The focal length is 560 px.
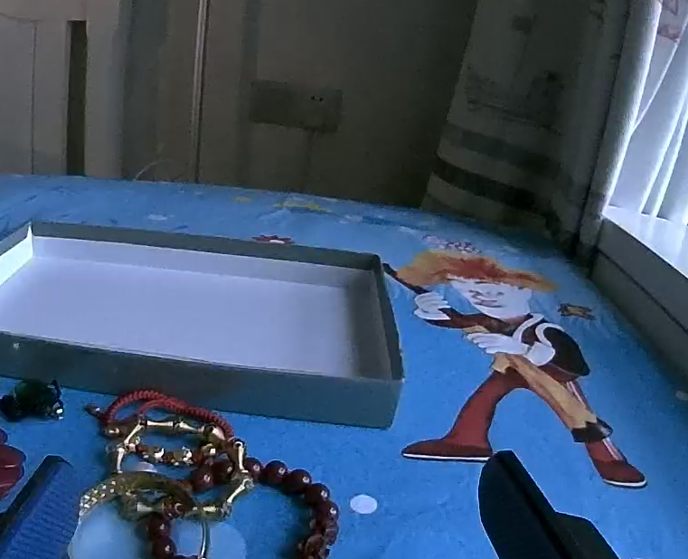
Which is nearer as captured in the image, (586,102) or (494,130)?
(586,102)

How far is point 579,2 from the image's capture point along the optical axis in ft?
2.33

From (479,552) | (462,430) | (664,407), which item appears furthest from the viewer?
(664,407)

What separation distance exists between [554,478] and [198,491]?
19.0cm

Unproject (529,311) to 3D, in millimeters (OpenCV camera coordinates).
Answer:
(165, 27, 477)

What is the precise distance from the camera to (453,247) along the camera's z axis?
23.66 inches

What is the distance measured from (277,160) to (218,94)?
183 millimetres

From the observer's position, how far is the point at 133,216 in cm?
54.5

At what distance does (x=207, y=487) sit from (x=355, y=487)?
0.234ft

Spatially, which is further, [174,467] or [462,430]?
[462,430]

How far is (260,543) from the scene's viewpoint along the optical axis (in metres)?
0.22

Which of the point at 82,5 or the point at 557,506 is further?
the point at 82,5

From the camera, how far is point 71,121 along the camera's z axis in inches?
41.16

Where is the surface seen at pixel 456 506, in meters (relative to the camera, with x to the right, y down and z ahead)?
(0.057, 0.109, 0.254)

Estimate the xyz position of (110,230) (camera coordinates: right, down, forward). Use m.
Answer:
(-0.188, -0.042, 0.424)

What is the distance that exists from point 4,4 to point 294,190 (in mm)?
762

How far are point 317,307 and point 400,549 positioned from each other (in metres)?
0.21

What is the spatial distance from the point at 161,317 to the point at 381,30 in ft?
2.86

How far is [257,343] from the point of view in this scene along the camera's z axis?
0.35m

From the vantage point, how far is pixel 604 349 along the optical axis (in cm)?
43.3

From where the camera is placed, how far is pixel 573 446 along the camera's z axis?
30.8cm

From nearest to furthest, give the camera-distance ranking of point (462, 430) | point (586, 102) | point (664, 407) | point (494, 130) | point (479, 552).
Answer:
point (479, 552) → point (462, 430) → point (664, 407) → point (586, 102) → point (494, 130)

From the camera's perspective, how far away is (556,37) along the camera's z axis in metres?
0.74
